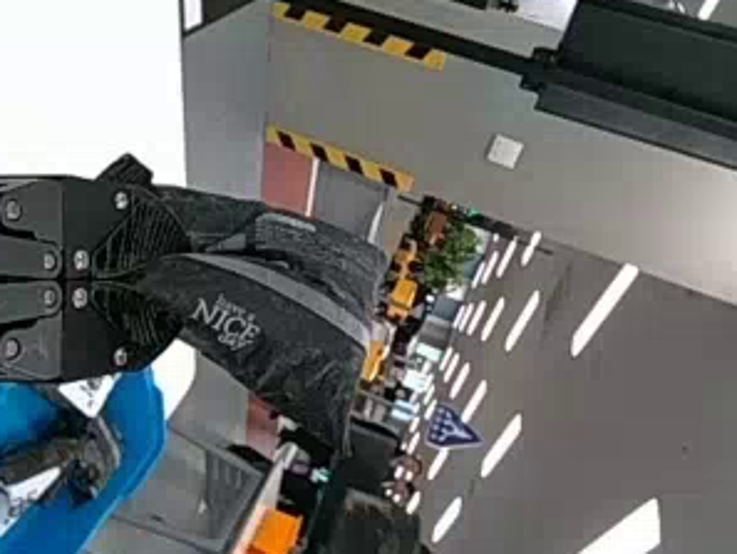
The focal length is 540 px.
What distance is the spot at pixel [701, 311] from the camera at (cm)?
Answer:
Estimated at 322.8 centimetres.
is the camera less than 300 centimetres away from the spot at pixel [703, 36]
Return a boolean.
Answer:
True
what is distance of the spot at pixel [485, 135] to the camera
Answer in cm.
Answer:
Its depth is about 235.8 centimetres.
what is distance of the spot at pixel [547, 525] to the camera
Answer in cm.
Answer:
The spot at pixel [547, 525] sits about 395.0 centimetres away.
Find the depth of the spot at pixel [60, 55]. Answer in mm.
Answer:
I'd say 391 millimetres.
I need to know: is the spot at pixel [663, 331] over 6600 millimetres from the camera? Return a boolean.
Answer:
False
